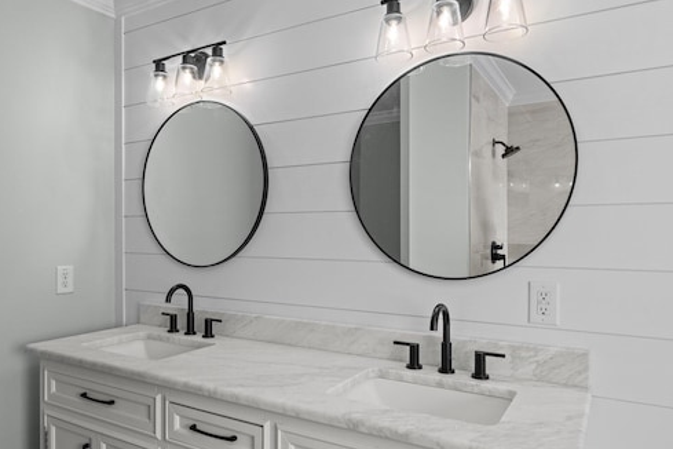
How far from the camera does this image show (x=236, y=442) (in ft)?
5.00

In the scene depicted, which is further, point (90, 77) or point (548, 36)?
point (90, 77)

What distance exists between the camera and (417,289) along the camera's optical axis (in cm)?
182

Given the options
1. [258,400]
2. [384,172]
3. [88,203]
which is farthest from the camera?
[88,203]

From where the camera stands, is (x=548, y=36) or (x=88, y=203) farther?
(x=88, y=203)

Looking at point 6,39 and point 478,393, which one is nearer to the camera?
point 478,393

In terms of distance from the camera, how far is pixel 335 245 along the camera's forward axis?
199 centimetres

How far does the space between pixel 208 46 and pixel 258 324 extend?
4.04 ft

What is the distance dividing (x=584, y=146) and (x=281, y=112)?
1.12m

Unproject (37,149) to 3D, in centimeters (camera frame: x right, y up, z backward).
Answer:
(-131, 33, -222)

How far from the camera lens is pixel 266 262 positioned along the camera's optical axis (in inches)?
84.9

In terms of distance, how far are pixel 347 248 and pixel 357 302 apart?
0.20 meters

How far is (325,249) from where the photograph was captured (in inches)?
79.1

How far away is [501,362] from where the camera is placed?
166cm

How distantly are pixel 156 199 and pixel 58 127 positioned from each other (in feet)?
1.75

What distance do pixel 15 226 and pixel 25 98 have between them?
1.80 ft

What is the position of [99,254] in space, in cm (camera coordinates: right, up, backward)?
(-117, -15, -253)

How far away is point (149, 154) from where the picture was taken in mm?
2485

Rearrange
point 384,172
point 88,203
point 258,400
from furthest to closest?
1. point 88,203
2. point 384,172
3. point 258,400

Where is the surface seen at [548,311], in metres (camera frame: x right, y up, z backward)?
(0.64, -0.26, -1.61)

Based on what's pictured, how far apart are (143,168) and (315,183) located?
0.99 m

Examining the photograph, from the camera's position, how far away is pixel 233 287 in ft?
7.36

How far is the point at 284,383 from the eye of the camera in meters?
1.56
